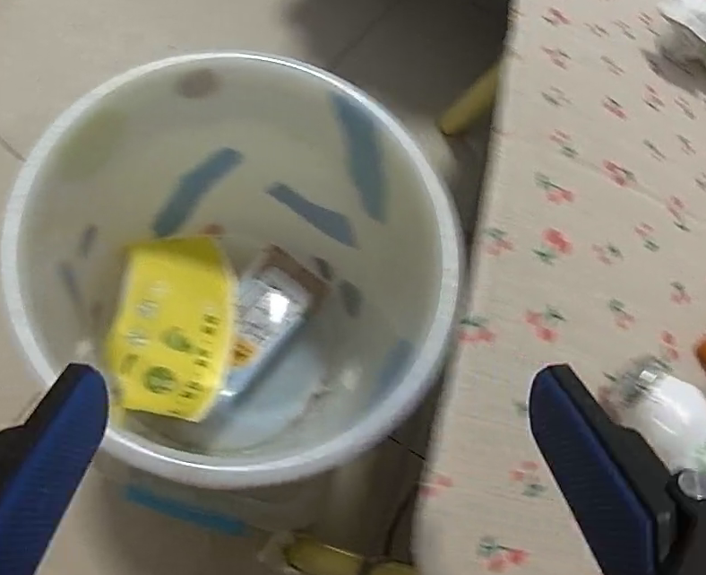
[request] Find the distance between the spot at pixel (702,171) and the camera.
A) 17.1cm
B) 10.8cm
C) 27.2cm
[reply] C)
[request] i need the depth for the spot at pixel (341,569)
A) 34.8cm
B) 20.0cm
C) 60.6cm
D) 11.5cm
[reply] A)
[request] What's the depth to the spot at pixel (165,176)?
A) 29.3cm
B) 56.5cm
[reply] A)
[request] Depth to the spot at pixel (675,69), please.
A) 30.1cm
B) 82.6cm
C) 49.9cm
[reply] A)
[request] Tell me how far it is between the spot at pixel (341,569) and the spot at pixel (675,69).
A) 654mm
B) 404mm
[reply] B)
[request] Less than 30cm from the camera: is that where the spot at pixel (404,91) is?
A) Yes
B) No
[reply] B)
